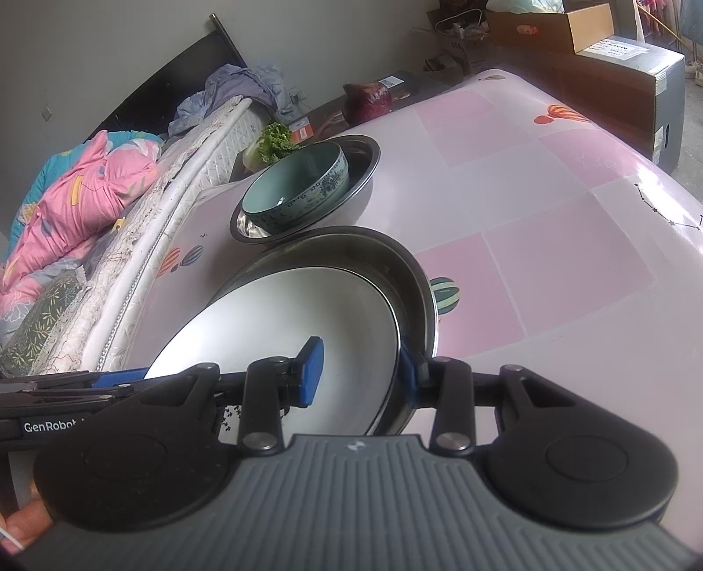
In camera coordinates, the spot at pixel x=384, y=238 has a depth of 22.3 cm.
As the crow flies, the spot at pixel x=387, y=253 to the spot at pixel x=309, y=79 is 178.0 cm.
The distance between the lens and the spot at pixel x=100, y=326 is 41.1 cm.
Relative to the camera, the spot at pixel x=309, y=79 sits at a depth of 162.0 cm.
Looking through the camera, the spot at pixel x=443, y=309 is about 21.2 cm away.
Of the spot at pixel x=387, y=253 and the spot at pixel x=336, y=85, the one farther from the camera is the spot at pixel x=336, y=85.
